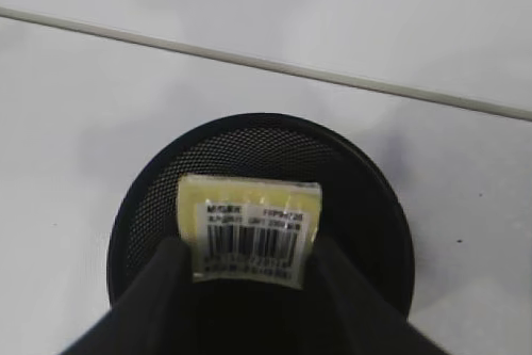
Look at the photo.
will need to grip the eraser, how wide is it 3.0 cm
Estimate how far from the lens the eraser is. 11.0 cm
